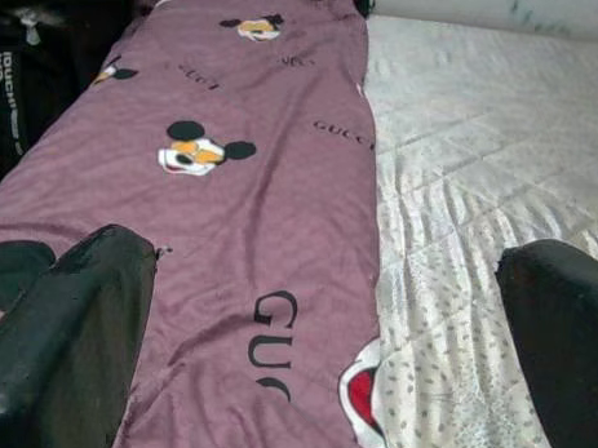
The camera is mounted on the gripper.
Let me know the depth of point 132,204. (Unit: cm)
61.7 cm
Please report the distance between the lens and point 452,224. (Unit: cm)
68.2 cm
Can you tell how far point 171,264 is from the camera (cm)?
55.1 cm
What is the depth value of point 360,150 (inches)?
30.0 in
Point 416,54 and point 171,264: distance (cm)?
79.9 cm
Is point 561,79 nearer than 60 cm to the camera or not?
no
